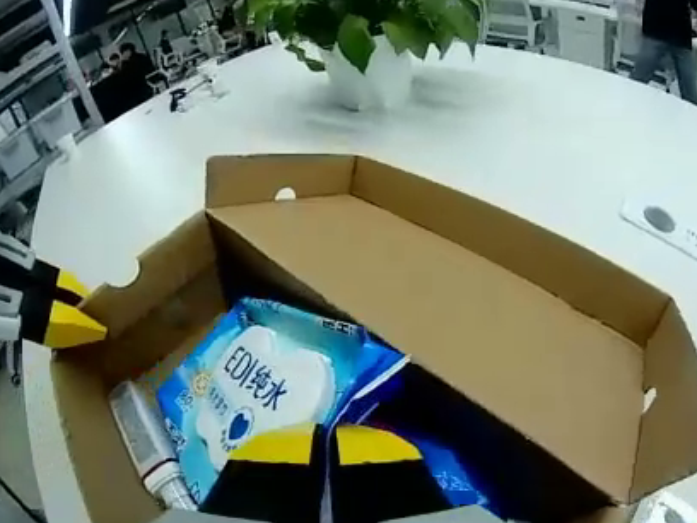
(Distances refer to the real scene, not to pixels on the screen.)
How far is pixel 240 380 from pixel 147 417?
10.6 cm

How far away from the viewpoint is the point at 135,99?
7.449 feet

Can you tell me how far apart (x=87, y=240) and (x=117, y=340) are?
0.339 m

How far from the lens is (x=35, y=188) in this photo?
200.2 centimetres

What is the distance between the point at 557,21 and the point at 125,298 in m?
3.129

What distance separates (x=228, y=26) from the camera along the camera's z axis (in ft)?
16.008

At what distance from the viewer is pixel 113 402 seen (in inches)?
8.01

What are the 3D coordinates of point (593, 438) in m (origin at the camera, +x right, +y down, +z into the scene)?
(0.095, 0.066, 0.102)

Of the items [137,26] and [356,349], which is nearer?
[356,349]

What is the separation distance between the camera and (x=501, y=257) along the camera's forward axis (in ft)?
0.822

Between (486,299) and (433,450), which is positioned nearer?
(433,450)

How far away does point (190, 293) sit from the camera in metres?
0.259

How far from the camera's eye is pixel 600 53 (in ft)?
6.057

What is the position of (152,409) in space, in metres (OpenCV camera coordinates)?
(-0.133, 0.102, 0.207)

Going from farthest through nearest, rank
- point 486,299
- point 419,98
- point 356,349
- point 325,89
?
point 325,89
point 419,98
point 486,299
point 356,349

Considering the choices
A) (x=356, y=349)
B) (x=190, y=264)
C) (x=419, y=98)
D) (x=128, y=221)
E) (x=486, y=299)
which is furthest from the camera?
(x=419, y=98)

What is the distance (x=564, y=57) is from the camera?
2.104m

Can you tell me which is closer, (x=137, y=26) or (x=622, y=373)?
(x=622, y=373)

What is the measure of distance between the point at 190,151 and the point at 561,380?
25.92 inches

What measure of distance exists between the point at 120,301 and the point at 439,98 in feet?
1.811

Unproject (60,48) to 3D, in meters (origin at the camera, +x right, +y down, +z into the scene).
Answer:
(-1.491, -1.147, 1.187)

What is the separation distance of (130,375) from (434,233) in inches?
10.82

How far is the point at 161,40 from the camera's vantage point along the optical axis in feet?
15.938
